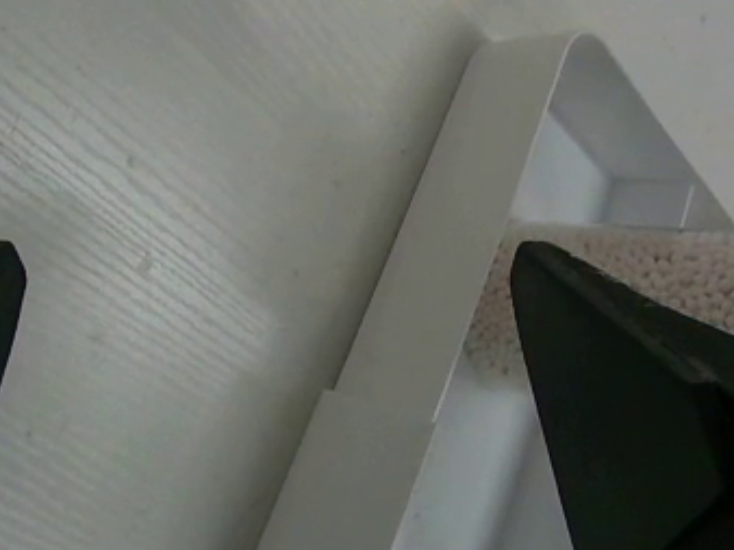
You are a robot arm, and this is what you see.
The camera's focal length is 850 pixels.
Compared with the jaws, the white tray seen at (467, 503) is off to the right.
Looking through the camera, the white tray seen at (467, 503) is about 28cm away.
